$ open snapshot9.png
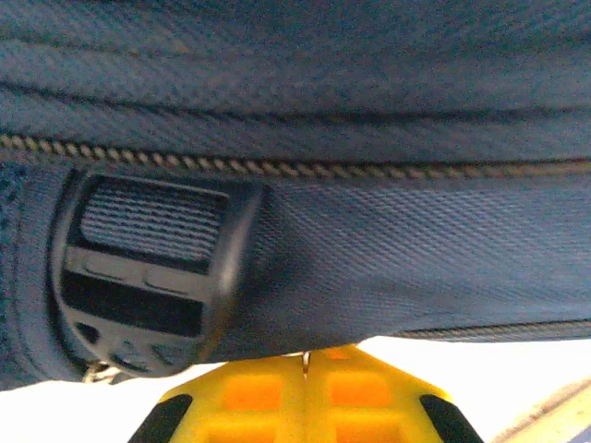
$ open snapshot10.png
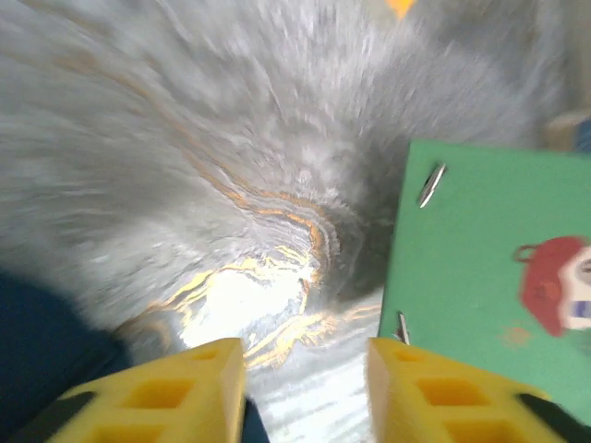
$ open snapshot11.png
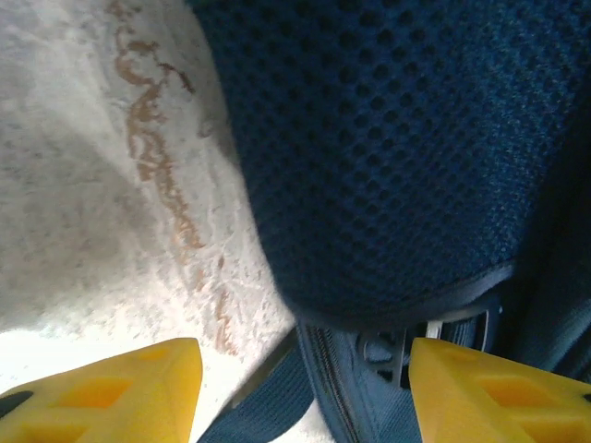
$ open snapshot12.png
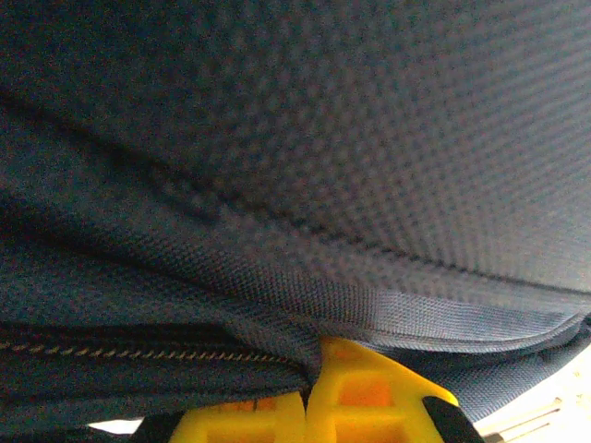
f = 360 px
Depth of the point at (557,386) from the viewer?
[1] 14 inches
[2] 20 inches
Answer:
2
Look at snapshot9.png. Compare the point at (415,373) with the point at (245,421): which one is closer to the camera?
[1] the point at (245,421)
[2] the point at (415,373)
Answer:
1
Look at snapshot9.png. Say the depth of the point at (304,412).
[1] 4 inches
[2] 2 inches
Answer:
2
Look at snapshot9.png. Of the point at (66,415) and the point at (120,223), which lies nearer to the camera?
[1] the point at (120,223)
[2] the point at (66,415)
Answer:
1
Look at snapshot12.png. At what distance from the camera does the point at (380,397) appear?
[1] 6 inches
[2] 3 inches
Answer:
2
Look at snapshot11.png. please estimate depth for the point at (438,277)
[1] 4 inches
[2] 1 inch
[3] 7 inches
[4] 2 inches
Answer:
1
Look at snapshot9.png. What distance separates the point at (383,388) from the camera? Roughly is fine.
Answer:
3 inches.
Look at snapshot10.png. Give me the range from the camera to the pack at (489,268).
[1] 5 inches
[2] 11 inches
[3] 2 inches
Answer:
1
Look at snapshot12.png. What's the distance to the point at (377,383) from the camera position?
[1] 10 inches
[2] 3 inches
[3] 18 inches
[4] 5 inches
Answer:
2
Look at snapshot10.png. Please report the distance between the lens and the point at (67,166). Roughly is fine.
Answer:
4 inches.
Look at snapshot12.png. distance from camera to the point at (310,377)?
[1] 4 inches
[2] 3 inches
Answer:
2
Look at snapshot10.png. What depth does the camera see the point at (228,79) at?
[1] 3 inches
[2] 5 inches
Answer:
2
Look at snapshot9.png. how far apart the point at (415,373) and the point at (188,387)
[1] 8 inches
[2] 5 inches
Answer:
2
